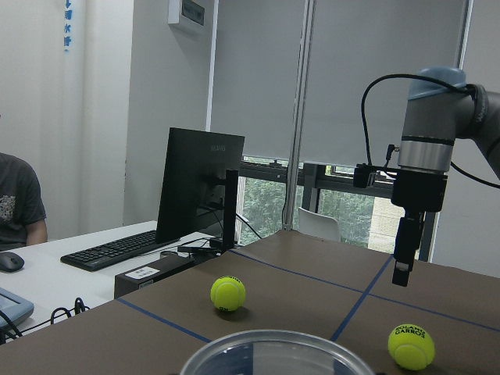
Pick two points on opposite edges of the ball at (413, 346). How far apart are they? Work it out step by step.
Actual span: about 6.6 cm
Endpoints: (388, 346), (433, 346)
Apparent span = 433 - 388 = 45 px
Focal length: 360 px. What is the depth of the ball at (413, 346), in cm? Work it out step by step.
Depth = focal length * actual span / apparent span = 360 * 6.6 / 45 = 52.8 cm
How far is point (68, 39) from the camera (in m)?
2.16
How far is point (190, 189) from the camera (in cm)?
106.3
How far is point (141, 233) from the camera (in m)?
1.43
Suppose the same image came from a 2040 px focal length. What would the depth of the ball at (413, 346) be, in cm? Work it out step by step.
Depth = focal length * actual span / apparent span = 2040 * 6.6 / 45 = 299.2 cm
